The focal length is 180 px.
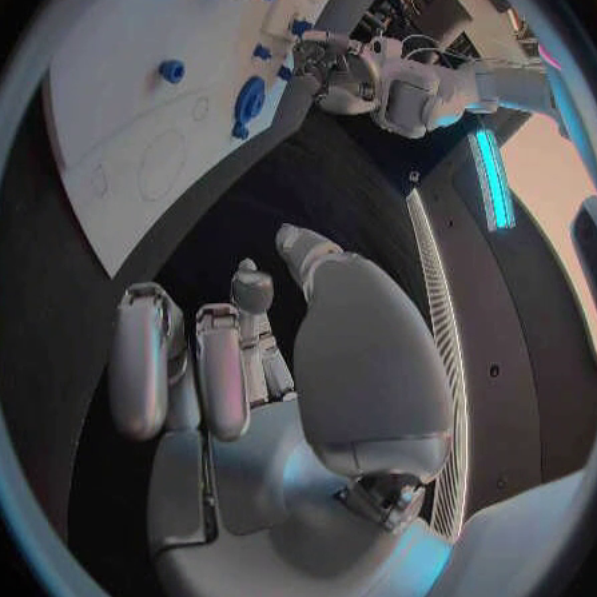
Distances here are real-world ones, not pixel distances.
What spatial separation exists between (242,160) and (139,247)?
26.8 cm

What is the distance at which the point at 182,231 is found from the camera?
254 mm

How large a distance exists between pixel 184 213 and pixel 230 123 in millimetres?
126

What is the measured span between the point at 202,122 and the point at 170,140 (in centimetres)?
4.7

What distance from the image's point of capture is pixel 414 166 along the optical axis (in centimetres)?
218.2

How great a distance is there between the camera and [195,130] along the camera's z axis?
0.468 ft

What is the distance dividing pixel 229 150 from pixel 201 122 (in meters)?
0.107

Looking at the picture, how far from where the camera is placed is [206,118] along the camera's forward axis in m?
0.146

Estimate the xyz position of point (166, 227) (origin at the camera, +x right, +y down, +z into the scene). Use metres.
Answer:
(-0.182, -0.078, 0.202)

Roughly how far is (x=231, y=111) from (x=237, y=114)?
1.0 cm

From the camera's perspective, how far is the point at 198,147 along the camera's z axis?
0.545ft

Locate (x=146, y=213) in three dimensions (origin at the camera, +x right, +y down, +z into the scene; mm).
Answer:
(-157, -70, 138)

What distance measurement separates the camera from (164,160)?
0.416ft

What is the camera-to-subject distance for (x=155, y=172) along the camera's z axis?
0.123 metres

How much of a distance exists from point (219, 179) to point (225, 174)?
0.052ft

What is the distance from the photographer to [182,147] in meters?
0.140

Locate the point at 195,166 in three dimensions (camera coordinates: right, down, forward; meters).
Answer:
(-0.131, -0.134, 0.184)

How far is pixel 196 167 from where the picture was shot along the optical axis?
7.43 inches
